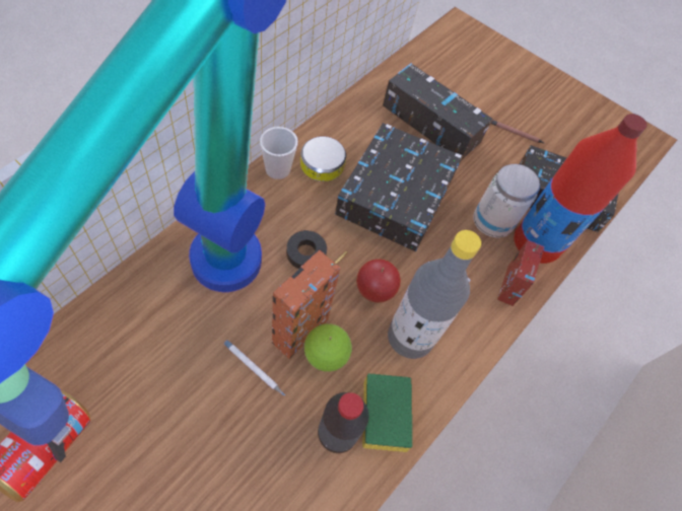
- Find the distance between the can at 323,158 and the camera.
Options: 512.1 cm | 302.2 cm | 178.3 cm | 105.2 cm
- 105.2 cm
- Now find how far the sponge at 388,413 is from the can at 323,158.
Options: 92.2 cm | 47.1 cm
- 47.1 cm
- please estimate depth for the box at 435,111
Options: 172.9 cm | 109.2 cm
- 109.2 cm
